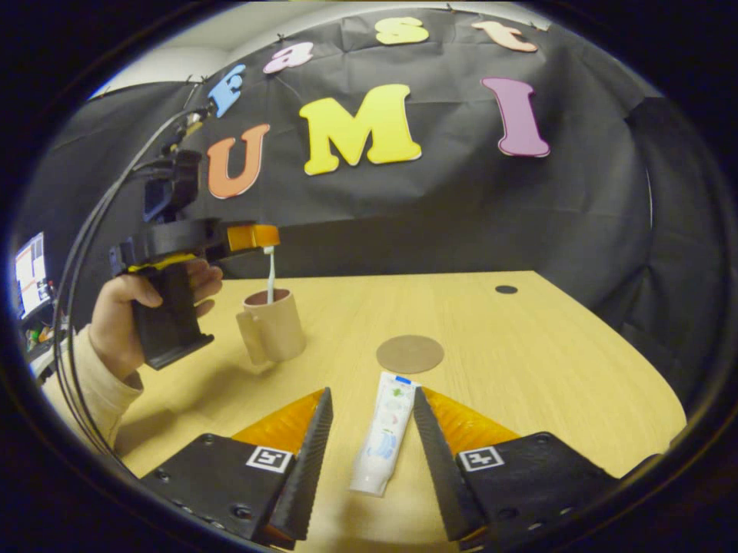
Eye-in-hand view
- sensor-to-pixel (376, 211) distance: 655 mm
- range to pixel (337, 239): 699 mm
- sensor-to-pixel (390, 389) distance: 225 mm
- pixel (376, 211) distance from pixel (390, 389): 543 mm
- depth offset pixel (404, 134) relative to pixel (230, 398): 349 mm
- pixel (291, 300) depth value: 329 mm
- viewer distance to pixel (320, 339): 376 mm
